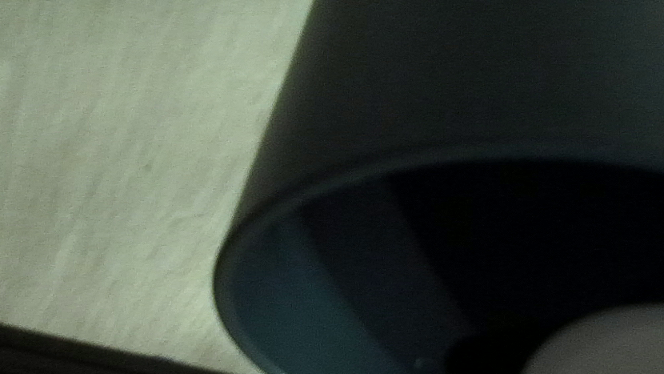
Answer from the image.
the spot at pixel x=244, y=61 vs the cup near x=538, y=5 closest - the cup near x=538, y=5
more distant: the spot at pixel x=186, y=55 or the spot at pixel x=616, y=114 - the spot at pixel x=186, y=55
distance camera to the spot at pixel x=258, y=44 - 0.35 m
distance camera to the spot at pixel x=60, y=206 - 0.40 m
range to the spot at pixel x=575, y=15 - 0.09 m
viewer distance to the spot at pixel x=64, y=255 - 0.42 m
